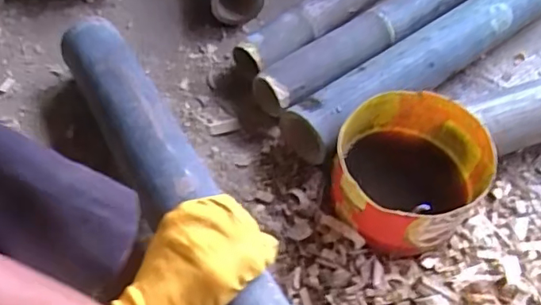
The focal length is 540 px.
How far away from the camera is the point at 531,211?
0.593m

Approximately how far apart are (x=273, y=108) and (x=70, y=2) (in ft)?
1.132

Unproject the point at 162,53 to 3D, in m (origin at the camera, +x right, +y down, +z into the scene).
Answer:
(-0.141, -0.128, 0.704)

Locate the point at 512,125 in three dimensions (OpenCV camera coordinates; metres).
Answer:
(0.256, -0.028, 0.572)

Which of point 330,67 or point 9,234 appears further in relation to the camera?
point 330,67

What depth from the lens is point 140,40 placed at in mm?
712

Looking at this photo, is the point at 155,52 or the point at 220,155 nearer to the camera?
the point at 220,155

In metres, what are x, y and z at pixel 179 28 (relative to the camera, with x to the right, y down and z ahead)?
(-0.121, -0.166, 0.723)

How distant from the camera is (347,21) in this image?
667 mm

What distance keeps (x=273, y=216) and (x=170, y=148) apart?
0.442 feet

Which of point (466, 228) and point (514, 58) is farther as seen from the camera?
point (514, 58)

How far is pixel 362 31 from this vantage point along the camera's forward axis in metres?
0.654

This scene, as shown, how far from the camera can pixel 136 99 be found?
0.558 meters

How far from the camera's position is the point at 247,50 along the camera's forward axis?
638 millimetres

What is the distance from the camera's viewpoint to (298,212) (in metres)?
0.573

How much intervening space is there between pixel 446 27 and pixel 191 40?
1.049 ft

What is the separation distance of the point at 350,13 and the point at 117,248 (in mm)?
476

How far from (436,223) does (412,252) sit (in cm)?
6.3

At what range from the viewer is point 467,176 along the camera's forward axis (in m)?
0.569

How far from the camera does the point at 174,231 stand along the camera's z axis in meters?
0.439

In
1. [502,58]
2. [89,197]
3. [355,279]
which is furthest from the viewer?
[502,58]

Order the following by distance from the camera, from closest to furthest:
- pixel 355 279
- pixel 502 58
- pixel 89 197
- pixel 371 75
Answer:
pixel 89 197 → pixel 355 279 → pixel 371 75 → pixel 502 58

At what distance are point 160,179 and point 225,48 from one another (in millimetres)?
261
